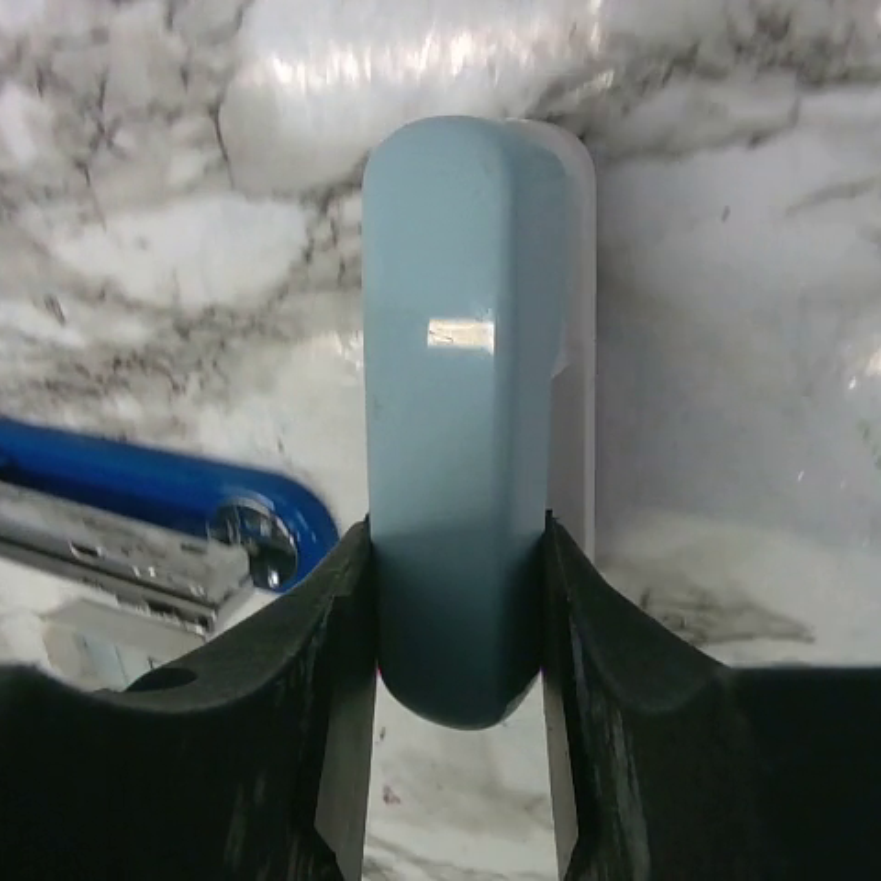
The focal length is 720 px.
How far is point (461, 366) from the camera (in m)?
0.11
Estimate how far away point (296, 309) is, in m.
0.17
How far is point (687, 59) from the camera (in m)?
0.12
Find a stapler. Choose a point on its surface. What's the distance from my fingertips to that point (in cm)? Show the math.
Where the fingertips would meet: pixel (463, 539), depth: about 14.9 cm
Stapler: pixel (461, 368), depth: about 11.3 cm
Forward = object depth - fingertip depth = 11.3 - 14.9 = -3.6 cm
Right of the fingertips: about 0.1 cm
Down from the fingertips: about -3.2 cm
Straight-line distance = sqrt(forward^2 + right^2 + down^2) = sqrt((-3.6)^2 + 0.1^2 + (-3.2)^2) = 4.8 cm
